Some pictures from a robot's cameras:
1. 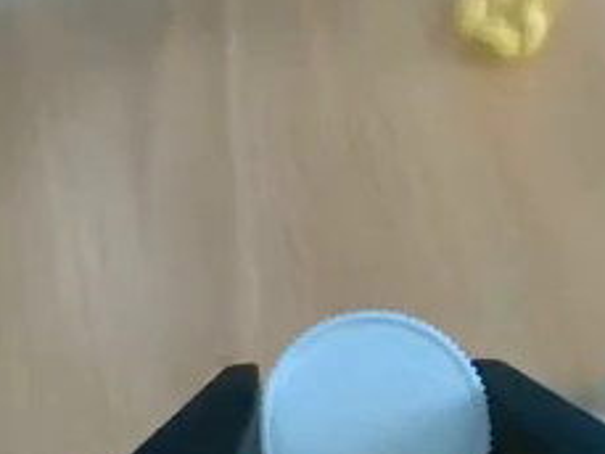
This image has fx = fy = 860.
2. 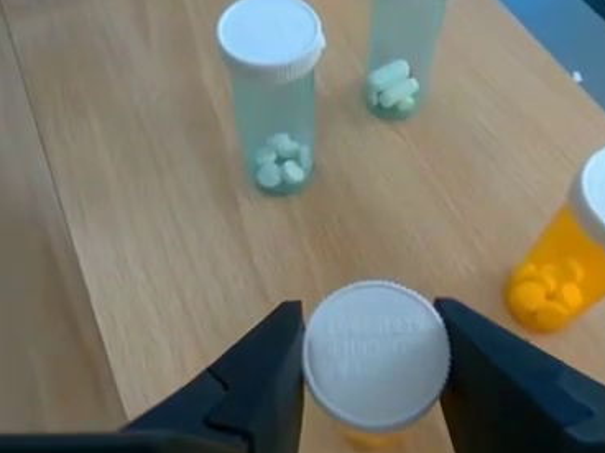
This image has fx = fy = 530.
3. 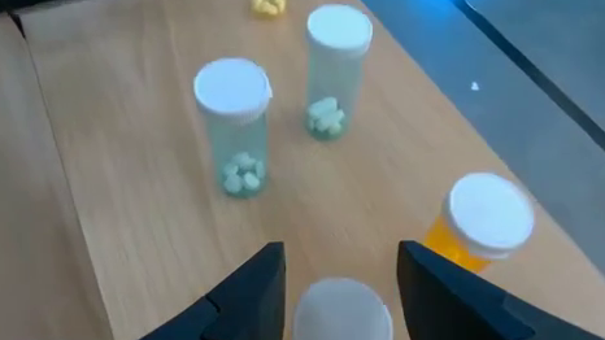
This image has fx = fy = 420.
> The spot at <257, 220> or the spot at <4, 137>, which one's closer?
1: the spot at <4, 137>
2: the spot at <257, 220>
2
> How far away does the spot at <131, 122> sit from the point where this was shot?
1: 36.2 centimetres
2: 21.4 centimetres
2
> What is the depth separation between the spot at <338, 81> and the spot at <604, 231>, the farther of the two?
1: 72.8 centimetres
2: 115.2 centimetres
2
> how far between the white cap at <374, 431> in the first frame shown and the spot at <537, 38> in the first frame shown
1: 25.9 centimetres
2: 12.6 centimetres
2
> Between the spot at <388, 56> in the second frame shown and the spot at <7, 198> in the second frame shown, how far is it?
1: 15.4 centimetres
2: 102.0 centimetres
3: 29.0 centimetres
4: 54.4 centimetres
3
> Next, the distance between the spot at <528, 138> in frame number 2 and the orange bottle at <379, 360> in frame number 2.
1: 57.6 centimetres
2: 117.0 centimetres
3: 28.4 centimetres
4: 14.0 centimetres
4
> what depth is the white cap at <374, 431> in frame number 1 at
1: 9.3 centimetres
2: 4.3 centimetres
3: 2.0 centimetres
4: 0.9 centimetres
1
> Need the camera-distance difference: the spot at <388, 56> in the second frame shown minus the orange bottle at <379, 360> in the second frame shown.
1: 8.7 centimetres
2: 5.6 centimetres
1
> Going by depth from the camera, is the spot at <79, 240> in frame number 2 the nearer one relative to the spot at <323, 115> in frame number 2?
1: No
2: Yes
2
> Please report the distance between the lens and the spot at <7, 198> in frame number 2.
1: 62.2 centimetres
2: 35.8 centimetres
2
